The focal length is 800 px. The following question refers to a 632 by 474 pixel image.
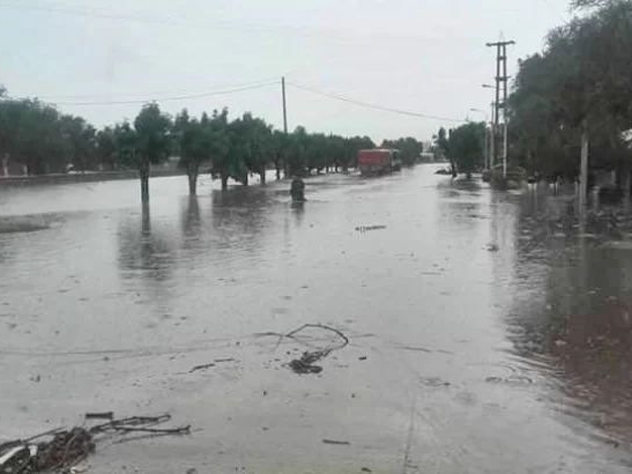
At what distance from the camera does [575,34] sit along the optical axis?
943 inches

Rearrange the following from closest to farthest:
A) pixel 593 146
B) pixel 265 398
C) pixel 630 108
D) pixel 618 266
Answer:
1. pixel 265 398
2. pixel 618 266
3. pixel 630 108
4. pixel 593 146

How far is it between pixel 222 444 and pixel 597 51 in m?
20.9

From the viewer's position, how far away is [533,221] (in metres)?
26.8

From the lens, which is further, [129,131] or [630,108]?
[129,131]

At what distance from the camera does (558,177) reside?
4740 cm

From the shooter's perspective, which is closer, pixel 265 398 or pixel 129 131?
pixel 265 398

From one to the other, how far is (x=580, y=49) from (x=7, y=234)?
704 inches

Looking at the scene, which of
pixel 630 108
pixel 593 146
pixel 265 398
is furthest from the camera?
pixel 593 146

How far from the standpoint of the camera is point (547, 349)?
854 centimetres

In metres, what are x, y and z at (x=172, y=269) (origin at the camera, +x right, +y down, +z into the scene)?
(-2.72, 0.63, 15.32)

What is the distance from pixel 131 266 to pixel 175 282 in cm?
265

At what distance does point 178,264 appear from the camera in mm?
16232

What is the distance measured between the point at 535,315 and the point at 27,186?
62.2 metres

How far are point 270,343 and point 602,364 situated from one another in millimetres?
3560

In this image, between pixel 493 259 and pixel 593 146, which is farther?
pixel 593 146

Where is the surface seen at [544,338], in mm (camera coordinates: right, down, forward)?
(2632, 1164, 9106)

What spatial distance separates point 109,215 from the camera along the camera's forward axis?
32.0 meters

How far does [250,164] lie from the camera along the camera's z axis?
6106cm

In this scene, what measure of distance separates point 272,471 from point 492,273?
9.88 m

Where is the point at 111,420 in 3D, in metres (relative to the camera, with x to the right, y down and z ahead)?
(-1.61, 1.44, 6.36)

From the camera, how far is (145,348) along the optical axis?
29.1 ft

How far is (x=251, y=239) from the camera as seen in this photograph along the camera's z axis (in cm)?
2121
